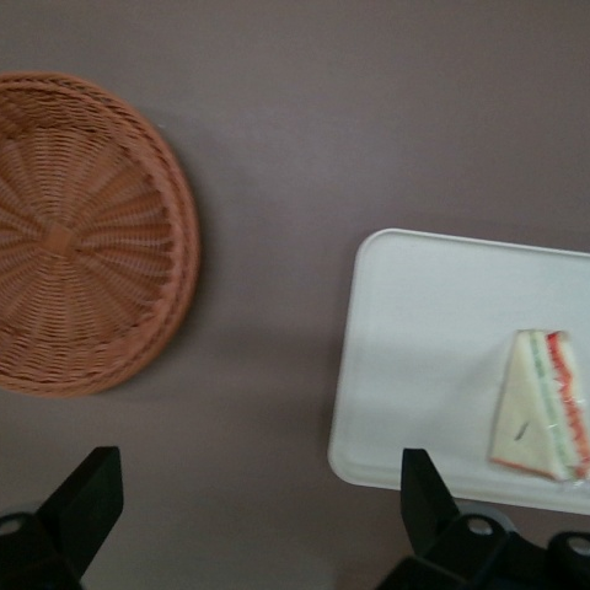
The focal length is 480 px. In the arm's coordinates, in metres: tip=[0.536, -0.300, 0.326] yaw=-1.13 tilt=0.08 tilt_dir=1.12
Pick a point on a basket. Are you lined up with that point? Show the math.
Basket: pixel (39, 234)
Where the gripper would land: (302, 318)
Error right in the image: about -0.260 m
Error up in the image: about 0.087 m
Image right, in the arm's axes = (cos(yaw), sin(yaw)) = (cos(-1.13), sin(-1.13)) = (0.427, -0.904)
Image up, in the arm's axes = (-sin(yaw), cos(yaw)) = (0.904, 0.427)
Move = error right * image right + error up * image up = -0.260 * (0.427, -0.904) + 0.087 * (0.904, 0.427) = (-0.032, 0.272) m
Goal = tip + move = (0.536, -0.300) + (-0.032, 0.272) = (0.504, -0.028) m
Length of the move = sqrt((-0.032)^2 + 0.272^2) = 0.274 m
Lined up (within 0.02 m)? 0.274 >= 0.02, so no
